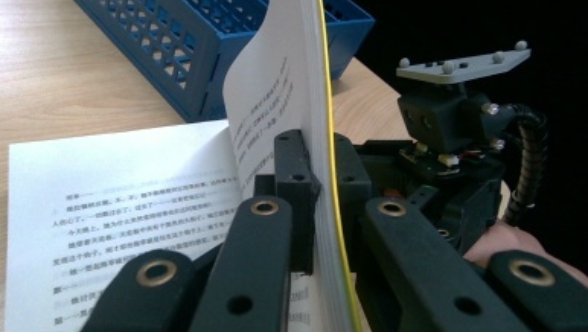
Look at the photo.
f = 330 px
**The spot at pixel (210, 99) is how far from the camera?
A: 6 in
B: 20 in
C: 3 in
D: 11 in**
D

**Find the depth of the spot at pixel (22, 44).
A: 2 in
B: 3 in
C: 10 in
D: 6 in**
C

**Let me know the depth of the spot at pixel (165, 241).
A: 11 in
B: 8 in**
B

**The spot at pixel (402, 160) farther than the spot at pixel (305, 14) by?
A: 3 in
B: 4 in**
B

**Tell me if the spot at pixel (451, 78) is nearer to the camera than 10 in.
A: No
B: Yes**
B

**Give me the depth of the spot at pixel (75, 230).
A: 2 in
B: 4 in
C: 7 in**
C

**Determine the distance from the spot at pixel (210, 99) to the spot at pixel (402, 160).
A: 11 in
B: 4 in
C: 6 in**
C

